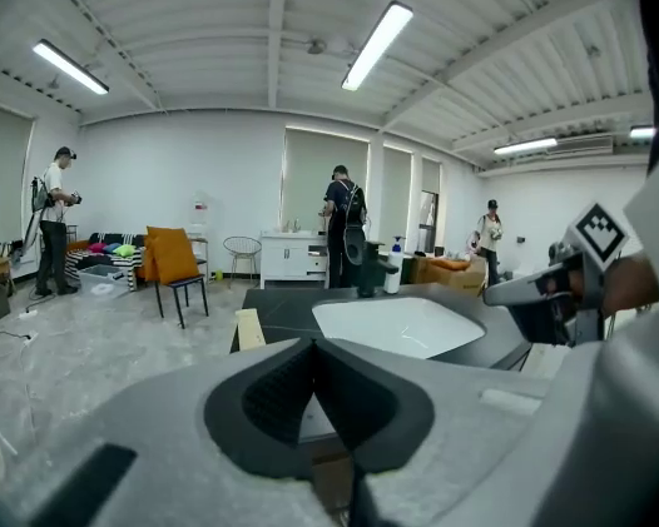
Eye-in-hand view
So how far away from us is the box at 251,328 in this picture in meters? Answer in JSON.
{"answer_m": 0.37}
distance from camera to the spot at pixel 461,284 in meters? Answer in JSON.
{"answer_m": 2.61}
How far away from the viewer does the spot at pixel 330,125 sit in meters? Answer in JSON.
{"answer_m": 2.85}
